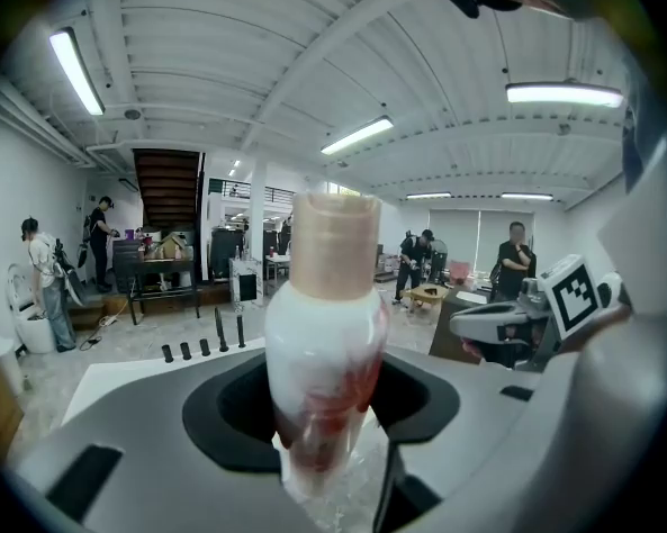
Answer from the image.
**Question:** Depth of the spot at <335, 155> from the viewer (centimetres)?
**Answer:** 307 cm

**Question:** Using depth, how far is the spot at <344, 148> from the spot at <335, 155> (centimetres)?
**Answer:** 34 cm

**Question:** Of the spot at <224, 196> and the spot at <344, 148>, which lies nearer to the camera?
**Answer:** the spot at <344, 148>

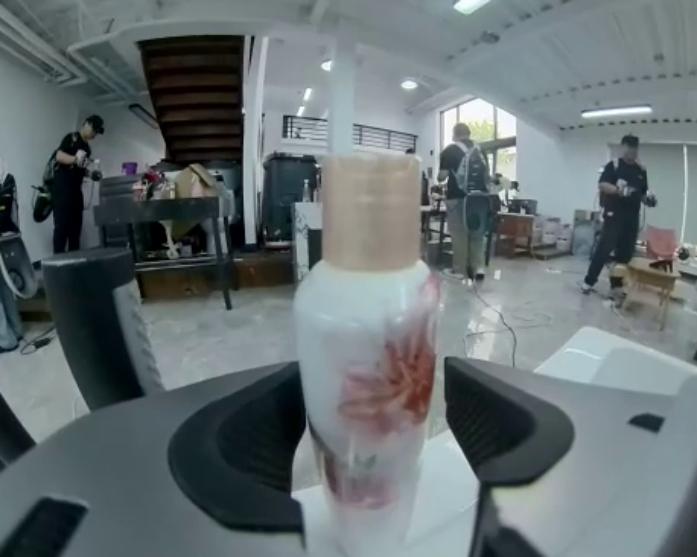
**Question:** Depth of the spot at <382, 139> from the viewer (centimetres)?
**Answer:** 730 cm

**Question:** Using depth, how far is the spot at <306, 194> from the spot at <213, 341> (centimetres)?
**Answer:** 144 cm

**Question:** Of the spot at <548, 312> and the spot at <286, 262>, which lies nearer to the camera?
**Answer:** the spot at <548, 312>

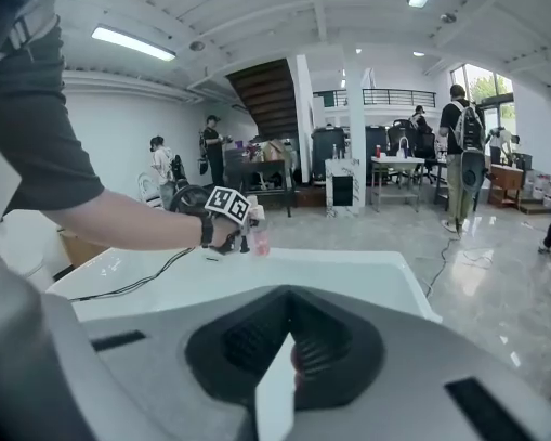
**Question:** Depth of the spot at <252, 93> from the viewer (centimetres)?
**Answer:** 299 cm

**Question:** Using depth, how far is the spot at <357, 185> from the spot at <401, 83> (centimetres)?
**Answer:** 758 cm

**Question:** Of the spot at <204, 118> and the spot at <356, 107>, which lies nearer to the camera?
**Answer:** the spot at <356, 107>

